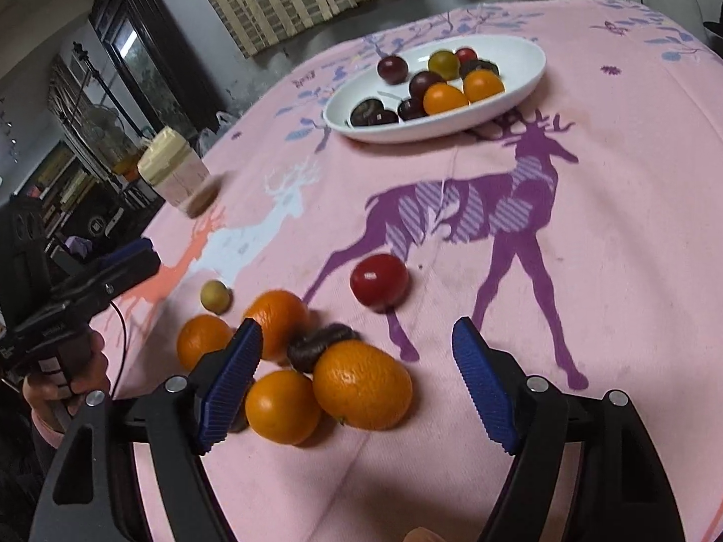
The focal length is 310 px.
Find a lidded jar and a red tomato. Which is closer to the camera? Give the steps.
Lidded jar: pixel (176, 171), depth ~ 35.0 cm
Red tomato: pixel (379, 280), depth ~ 15.9 cm
Depths: 15.9 < 35.0
Closer: red tomato
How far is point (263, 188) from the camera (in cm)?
34.6
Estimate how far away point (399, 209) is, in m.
0.217
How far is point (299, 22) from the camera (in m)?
1.018
